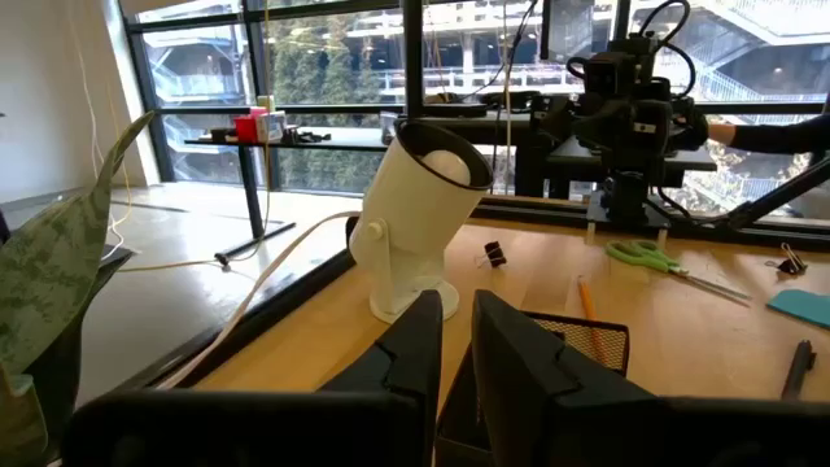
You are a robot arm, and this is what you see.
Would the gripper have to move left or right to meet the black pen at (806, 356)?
Confirmed: right.
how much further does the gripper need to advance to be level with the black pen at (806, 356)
The black pen at (806, 356): 8.3 in.
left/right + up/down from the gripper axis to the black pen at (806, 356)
It's 12.9 in right and 6.5 in down.
